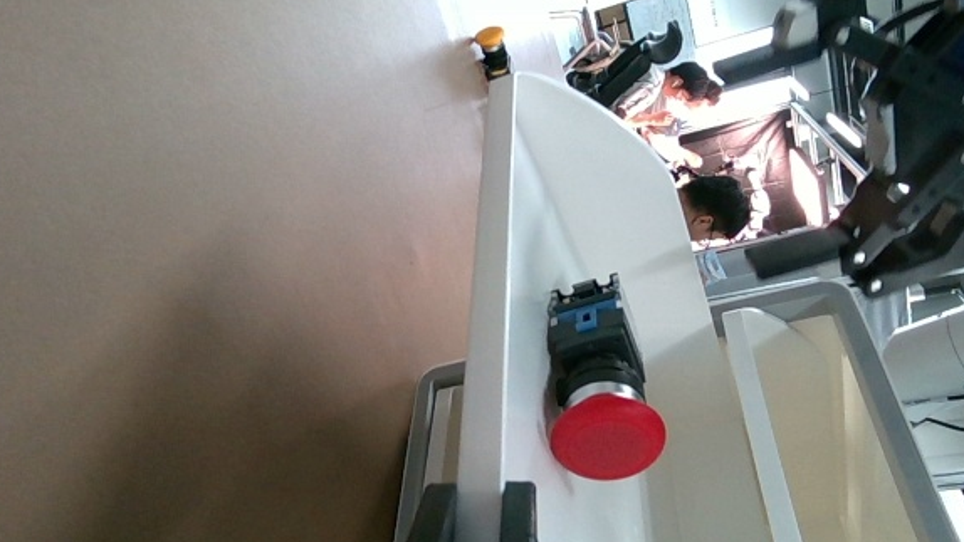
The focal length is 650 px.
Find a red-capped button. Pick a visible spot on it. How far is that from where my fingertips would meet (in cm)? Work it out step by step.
Where the fingertips would meet: pixel (479, 521), depth ≈ 16.4 cm
Red-capped button: pixel (607, 437), depth ≈ 21.5 cm
Forward = object depth − fingertip depth = 21.5 − 16.4 = 5.1 cm
Right of the fingertips ≈ 3.9 cm
Down from the fingertips ≈ -0.9 cm
Straight-line distance = √(forward² + right² + down²) = √(5.1² + 3.9² + (-0.9)²) = 6.5 cm
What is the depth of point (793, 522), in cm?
30.8
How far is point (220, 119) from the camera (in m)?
0.321
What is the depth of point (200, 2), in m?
0.325
